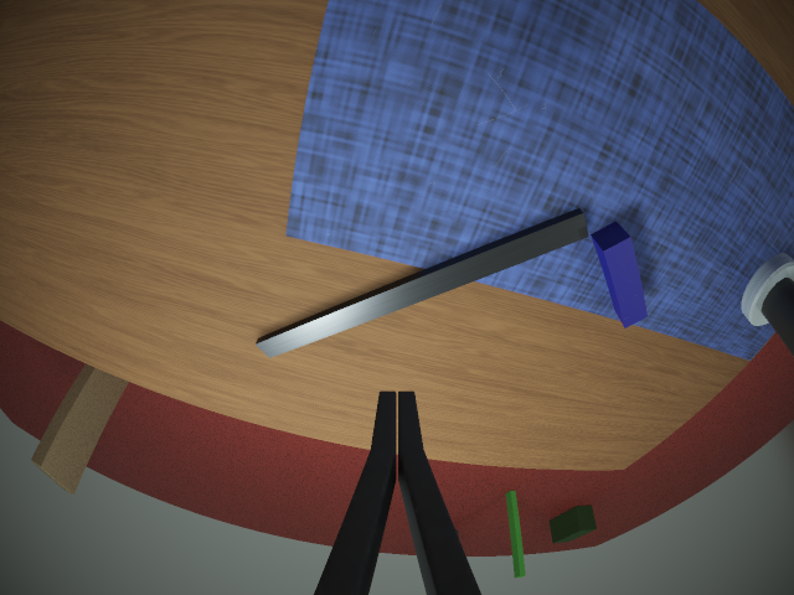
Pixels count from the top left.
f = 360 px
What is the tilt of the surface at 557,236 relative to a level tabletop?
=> 0 deg
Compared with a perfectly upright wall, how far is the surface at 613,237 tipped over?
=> 1 deg
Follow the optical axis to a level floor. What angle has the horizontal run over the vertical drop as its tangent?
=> 39 deg
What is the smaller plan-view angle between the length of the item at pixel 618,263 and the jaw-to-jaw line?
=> 55 deg
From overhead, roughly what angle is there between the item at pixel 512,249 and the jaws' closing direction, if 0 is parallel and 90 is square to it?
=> 28 deg
